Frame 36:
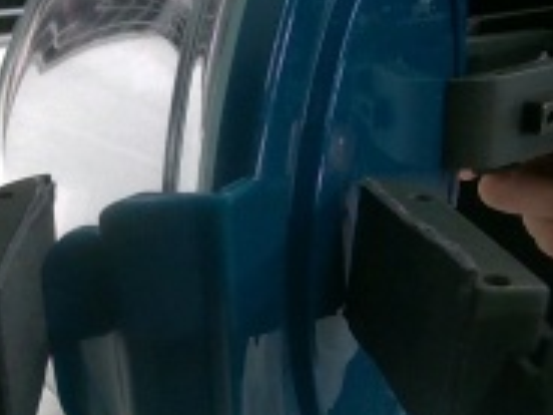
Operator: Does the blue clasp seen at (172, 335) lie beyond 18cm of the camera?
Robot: no
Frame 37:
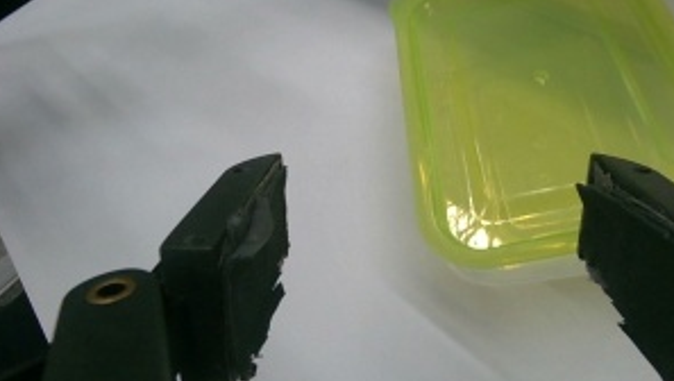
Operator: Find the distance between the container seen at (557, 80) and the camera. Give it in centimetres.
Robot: The container seen at (557, 80) has a depth from the camera of 23.9cm.
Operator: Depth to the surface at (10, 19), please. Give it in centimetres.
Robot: As far as I can tell, the surface at (10, 19) is 48.2cm from the camera.
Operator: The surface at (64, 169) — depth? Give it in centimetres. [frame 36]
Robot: Relative to the camera, the surface at (64, 169) sits at a depth of 14.0cm.
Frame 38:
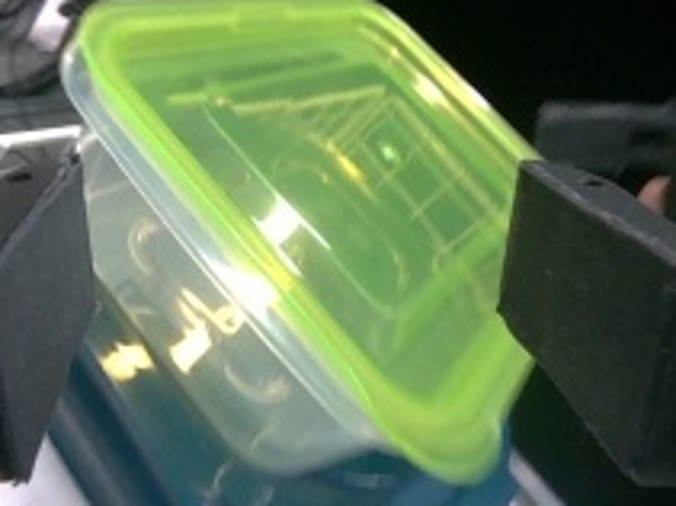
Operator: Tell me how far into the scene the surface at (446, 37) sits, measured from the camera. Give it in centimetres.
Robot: The distance from the camera to the surface at (446, 37) is 135.7cm.
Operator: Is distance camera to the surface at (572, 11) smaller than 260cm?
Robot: yes
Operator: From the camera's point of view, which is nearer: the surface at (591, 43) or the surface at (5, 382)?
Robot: Of the surface at (591, 43) and the surface at (5, 382), the lower depth value goes to the surface at (5, 382).
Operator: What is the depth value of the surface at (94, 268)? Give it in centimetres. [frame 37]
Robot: In camera coordinates, the surface at (94, 268) has a depth of 28.6cm.
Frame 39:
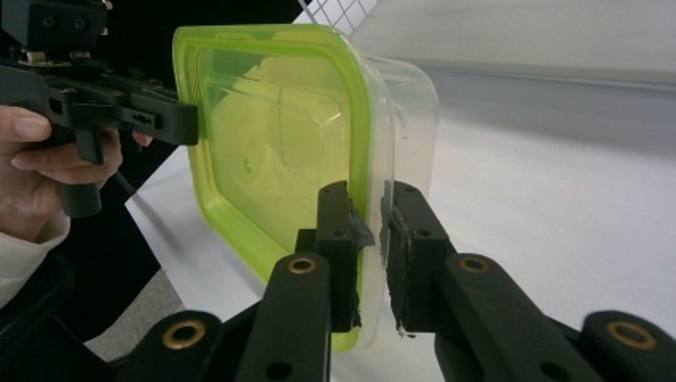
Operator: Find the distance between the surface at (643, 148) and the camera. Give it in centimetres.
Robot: The depth of the surface at (643, 148) is 19.2cm.
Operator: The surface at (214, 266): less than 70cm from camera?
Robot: yes
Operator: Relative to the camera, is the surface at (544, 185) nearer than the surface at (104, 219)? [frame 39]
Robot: yes
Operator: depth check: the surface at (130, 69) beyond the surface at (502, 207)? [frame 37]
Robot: yes
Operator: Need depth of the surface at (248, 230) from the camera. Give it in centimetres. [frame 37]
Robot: From the lens, the surface at (248, 230) is about 8.3cm away.
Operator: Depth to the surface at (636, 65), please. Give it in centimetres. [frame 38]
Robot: Along the camera's viewing axis, the surface at (636, 65) is 121.4cm out.
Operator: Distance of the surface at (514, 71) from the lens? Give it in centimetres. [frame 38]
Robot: Measured from the camera, the surface at (514, 71) is 131.2cm away.
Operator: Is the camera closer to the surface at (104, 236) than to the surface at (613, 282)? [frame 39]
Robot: no
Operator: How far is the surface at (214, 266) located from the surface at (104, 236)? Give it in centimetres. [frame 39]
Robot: As the crow flies, the surface at (214, 266) to the surface at (104, 236) is 104.3cm.
